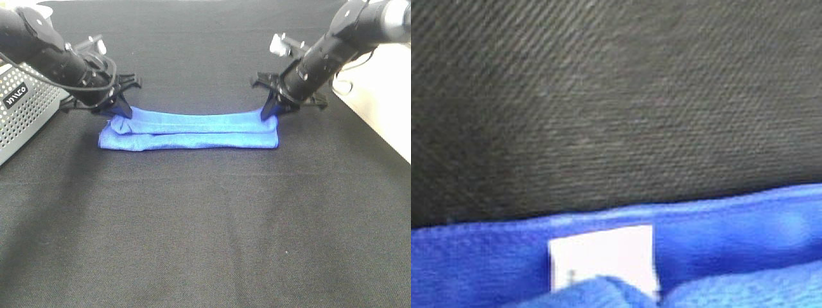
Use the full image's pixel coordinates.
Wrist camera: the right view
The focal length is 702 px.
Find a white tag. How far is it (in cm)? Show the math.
Location: (599, 260)
Opposite edges: (550, 267), (655, 262)
Span in pixels = sqrt((655 - 550)^2 + (267 - 262)^2) = 105 px
Real span: about 2.6 cm
Depth = focal length * real span / span in pixels = 702 * 2.6 / 105 = 17.4 cm
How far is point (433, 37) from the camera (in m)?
0.151
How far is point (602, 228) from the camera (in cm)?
16.4
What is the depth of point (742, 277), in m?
0.173
